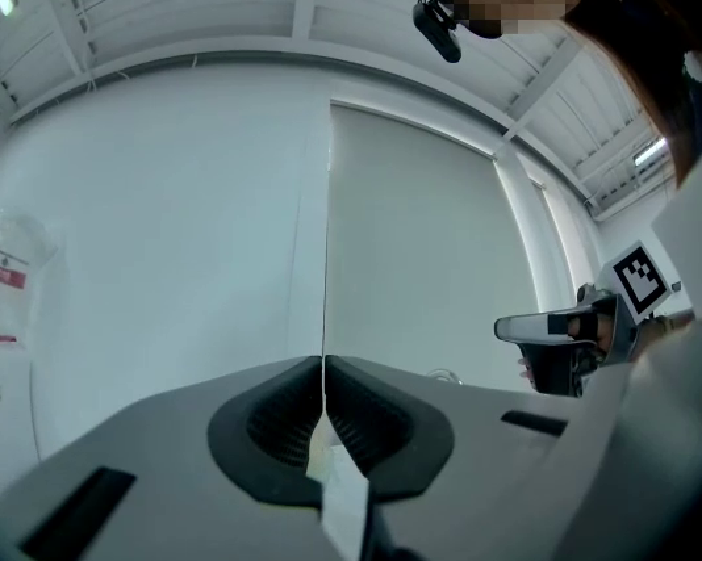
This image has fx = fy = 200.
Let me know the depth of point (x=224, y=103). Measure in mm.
About 664 millimetres.
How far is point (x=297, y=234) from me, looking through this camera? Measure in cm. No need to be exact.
It's roughly 59 centimetres from the lens.
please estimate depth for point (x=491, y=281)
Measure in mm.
1062 millimetres, roughly.
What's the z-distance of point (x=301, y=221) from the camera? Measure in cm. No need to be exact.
Its depth is about 61 centimetres.
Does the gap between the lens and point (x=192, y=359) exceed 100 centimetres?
No.
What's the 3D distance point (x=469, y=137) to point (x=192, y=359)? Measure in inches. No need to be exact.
I get 91 inches.
